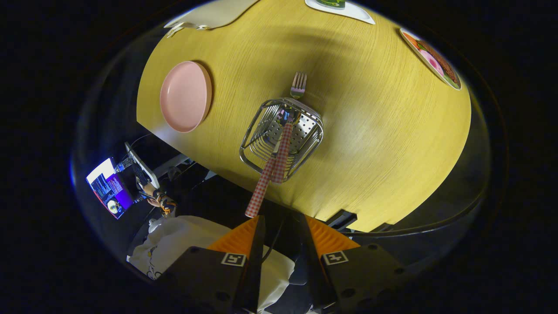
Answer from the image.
**Question:** Please report the distance between the lens and the plate located at 185,96. I need it in metres. Return JSON.
**Answer:** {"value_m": 0.258}

**Question:** What depth does the camera see the fork located at 298,85 at in metres? Return JSON.
**Answer:** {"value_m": 0.189}

**Question:** how far past the spot at pixel 231,246 is the spot at pixel 353,194, depth-wise
I need it in metres. Return JSON.
**Answer:** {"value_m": 0.205}

